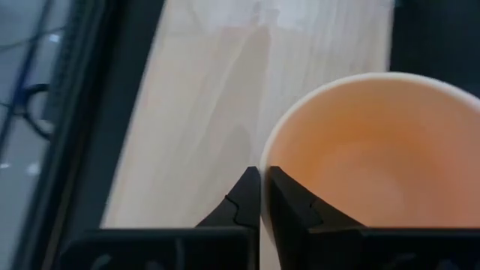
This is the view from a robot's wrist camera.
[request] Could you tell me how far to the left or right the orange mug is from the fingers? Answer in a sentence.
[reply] The lateral shift required before the jaws line up with the orange mug is 5.8 centimeters to the right.
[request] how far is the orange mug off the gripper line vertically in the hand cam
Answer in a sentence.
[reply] The up/down move of the end effector in its own frame that lines it up with the orange mug is 1.1 centimeters up.
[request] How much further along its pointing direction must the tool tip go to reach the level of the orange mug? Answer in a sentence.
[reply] The forward offset of the orange mug from the gripper's fingertips along the gripper's axis is 2.0 centimeters.
